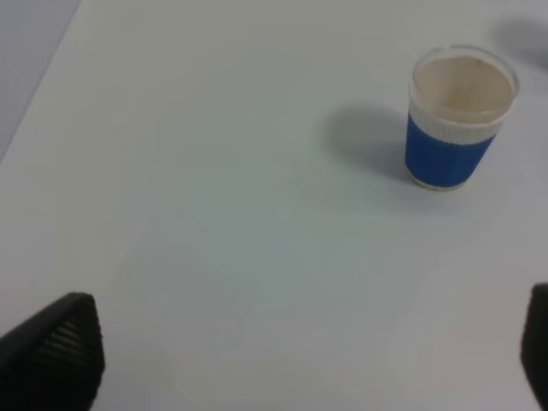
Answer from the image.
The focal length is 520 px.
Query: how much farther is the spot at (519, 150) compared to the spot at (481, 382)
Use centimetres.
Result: 12.5 cm.
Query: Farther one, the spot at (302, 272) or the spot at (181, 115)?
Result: The spot at (181, 115).
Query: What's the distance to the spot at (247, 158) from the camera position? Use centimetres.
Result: 46.2 cm.
